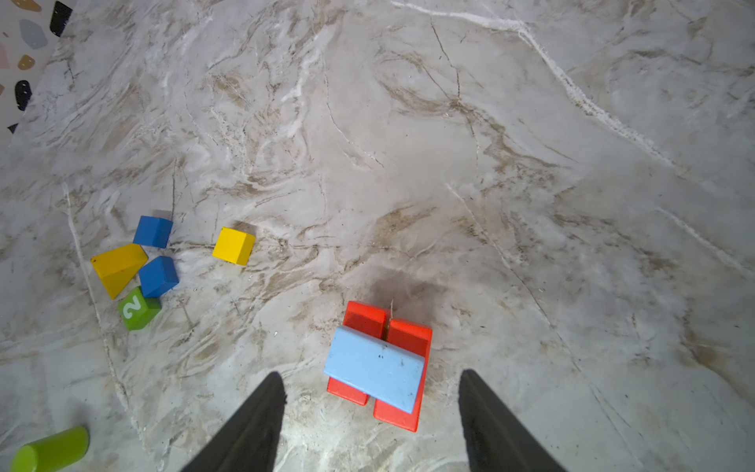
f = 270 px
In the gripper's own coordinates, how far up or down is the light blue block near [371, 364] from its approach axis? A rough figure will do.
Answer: Down by 2 in.
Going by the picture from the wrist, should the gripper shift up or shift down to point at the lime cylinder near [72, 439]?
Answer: Down.
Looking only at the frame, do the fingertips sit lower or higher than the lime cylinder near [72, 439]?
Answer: Higher.
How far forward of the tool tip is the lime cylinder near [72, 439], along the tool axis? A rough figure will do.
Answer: Approx. 3 in.
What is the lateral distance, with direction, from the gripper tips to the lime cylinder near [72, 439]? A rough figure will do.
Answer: Left by 11 in.
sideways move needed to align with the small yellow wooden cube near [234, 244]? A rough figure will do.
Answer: Left by 5 in.
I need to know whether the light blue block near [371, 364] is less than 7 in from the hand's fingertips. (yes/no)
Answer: Yes.
